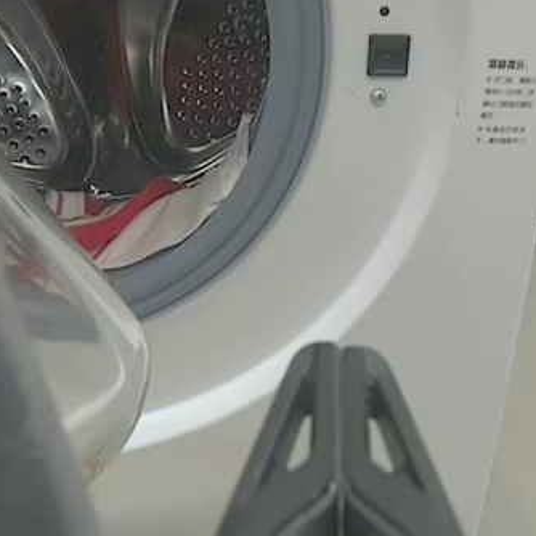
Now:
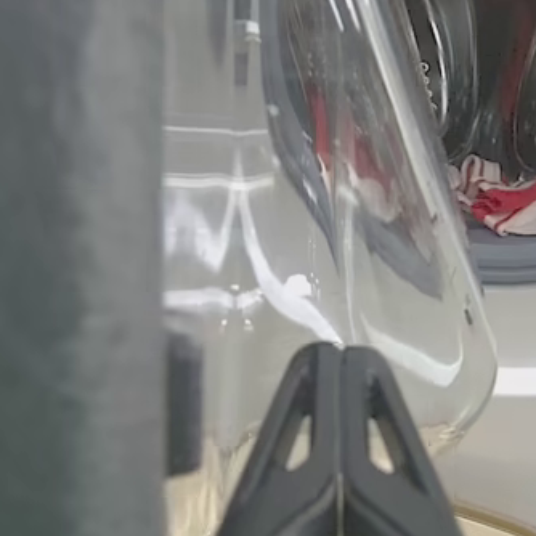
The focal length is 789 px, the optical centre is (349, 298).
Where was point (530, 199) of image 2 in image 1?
[120, 226]
